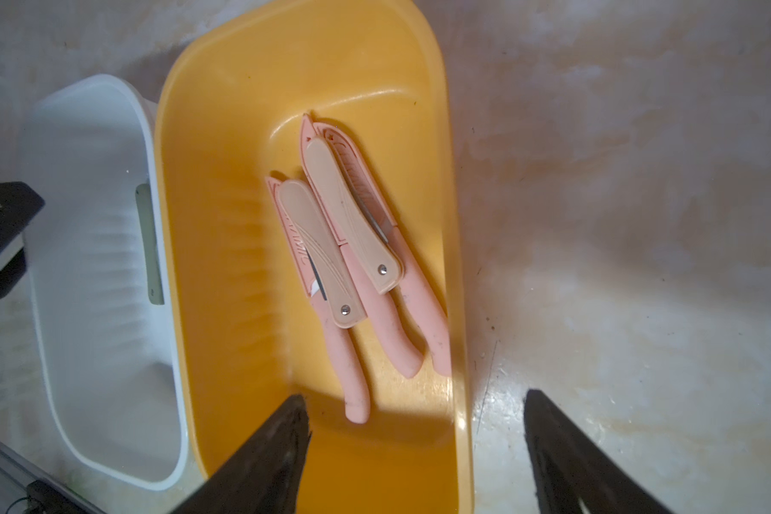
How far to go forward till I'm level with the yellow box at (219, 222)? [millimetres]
around 121 millimetres
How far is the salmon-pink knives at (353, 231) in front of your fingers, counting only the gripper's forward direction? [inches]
around 5 inches
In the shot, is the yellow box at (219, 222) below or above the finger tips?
above
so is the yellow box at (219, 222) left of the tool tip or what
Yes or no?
yes
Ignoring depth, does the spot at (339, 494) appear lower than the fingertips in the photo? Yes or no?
yes
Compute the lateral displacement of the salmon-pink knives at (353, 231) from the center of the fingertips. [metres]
0.04 metres left
